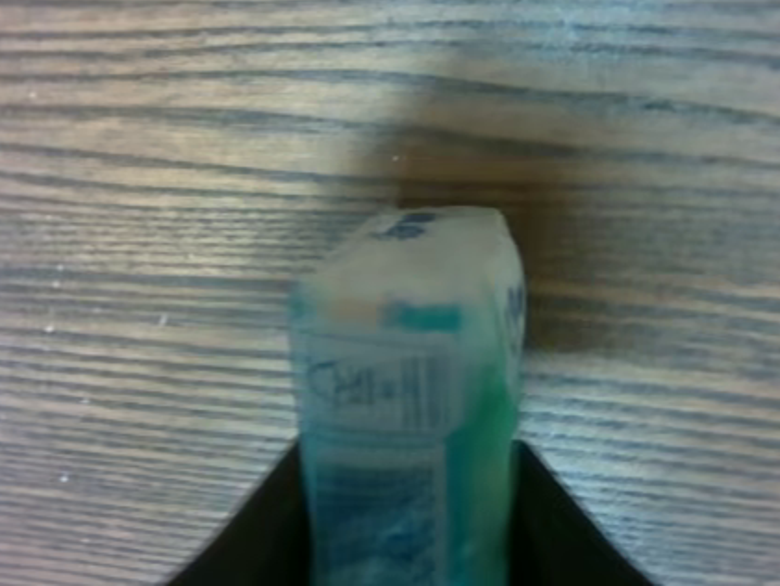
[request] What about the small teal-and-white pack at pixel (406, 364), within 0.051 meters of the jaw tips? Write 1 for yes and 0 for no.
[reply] 1
